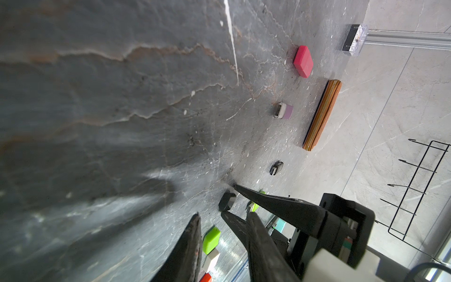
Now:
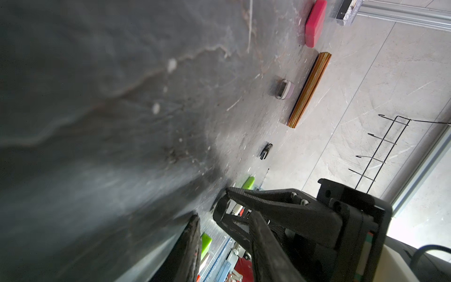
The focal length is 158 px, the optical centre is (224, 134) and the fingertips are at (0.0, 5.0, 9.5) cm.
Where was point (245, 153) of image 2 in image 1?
[249, 160]
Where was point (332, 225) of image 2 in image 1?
[314, 216]
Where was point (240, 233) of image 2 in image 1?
[237, 225]
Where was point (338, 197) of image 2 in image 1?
[330, 206]
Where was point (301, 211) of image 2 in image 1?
[293, 203]
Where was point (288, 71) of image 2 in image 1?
[285, 96]
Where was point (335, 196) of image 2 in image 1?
[329, 206]
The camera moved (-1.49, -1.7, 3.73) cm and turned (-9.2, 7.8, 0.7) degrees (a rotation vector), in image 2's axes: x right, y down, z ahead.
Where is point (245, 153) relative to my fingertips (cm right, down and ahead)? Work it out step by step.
Match in image 1: (249, 160)
Lens distortion: small
With the camera's turn undone = (249, 160) rotated by (9.2, -7.8, -0.7) degrees = (227, 134)
Disparity in y = 134 - 153 = -19 px
Pixels from centre = 134 - 134 = 0 px
Depth = (focal length * move down - pixels from centre * move ahead) / disparity = (158 * (-1.7) - 0 * 3.73) / (-19) = (-268.6 - 0) / (-19) = -268.6 / (-19) = 14.1 cm
Right of the camera ≈ 1.9 cm
Down from the camera ≈ 1.5 cm
From the fingertips = (right, down, depth) - fingertips = (1.9, 1.5, 14.1) - (0.0, 5.0, 9.5) = (1.9, -3.5, 4.6) cm
If I closed now, would that point be between the fingertips? no
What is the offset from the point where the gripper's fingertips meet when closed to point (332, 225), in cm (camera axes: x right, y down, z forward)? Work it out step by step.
Match in image 1: (314, 216)
Lens distortion: small
With the camera's turn undone = (314, 216) rotated by (9.2, -7.8, -0.7) degrees = (284, 181)
Disparity in x = 284 - 332 = -48 px
Pixels from centre = 284 - 224 = 60 px
Depth = (focal length * move right - pixels from centre * move ahead) / disparity = (158 * (-1.49) - 60 * 3.73) / (-48) = (-235.42 - 223.8) / (-48) = -459.22 / (-48) = 9.6 cm
Right of the camera ≈ 6.5 cm
Down from the camera ≈ 5.1 cm
From the fingertips = (right, down, depth) - fingertips = (6.5, 5.1, 9.6) - (0.0, 5.0, 9.5) = (6.5, 0.1, 0.1) cm
If I closed now, would that point be between the fingertips? no
